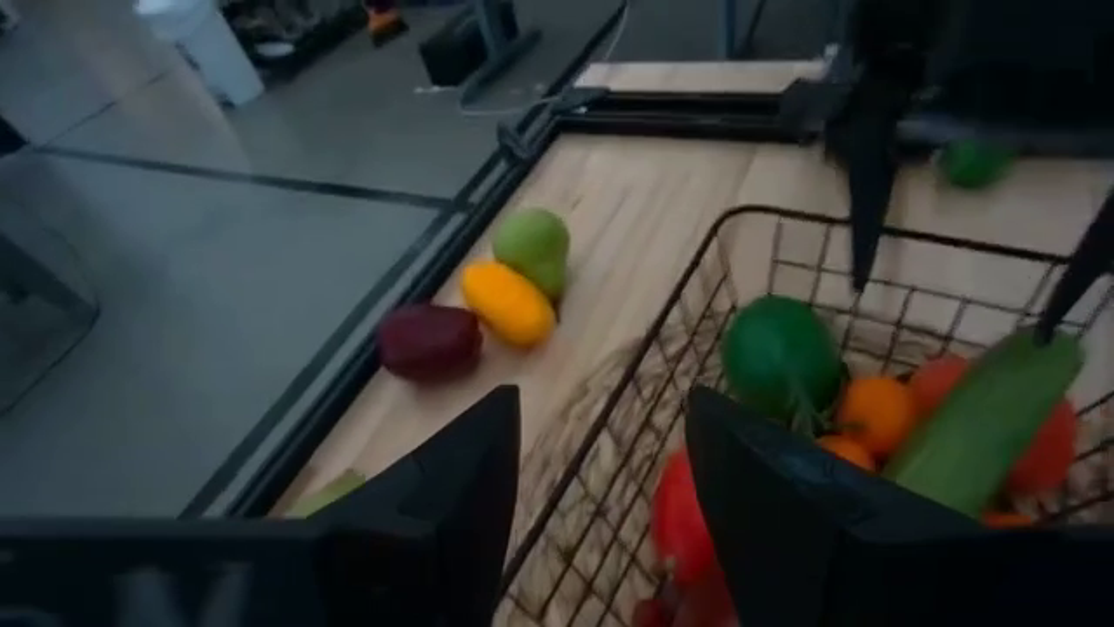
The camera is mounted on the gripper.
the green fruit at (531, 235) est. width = 2.7 inches.
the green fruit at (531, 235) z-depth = 19.3 inches.
